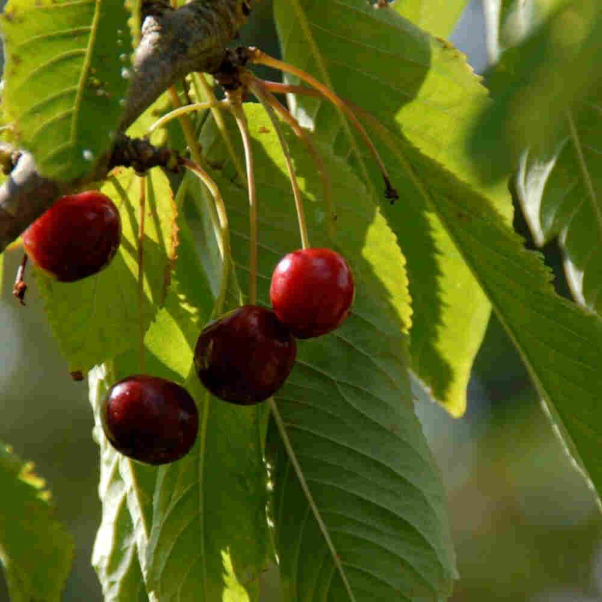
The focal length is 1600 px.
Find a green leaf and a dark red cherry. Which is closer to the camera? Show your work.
Green leaf: at (117, 282), depth ≈ 32.3 cm
Dark red cherry: at (245, 356), depth ≈ 28.2 cm
Comparison: 28.2 < 32.3
Closer: dark red cherry
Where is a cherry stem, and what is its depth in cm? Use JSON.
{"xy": [214, 206], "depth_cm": 32.6}
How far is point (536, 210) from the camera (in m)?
0.353
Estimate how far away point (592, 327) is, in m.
0.315
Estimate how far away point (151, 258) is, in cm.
32.3
